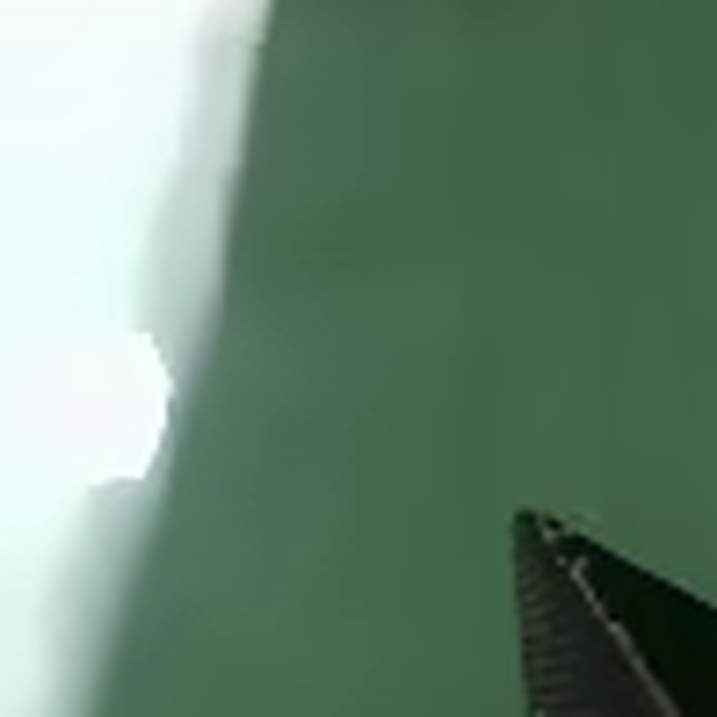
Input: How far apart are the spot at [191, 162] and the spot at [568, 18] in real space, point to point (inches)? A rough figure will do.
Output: approx 3 inches
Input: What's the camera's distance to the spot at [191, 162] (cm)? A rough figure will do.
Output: The depth is 27 centimeters.
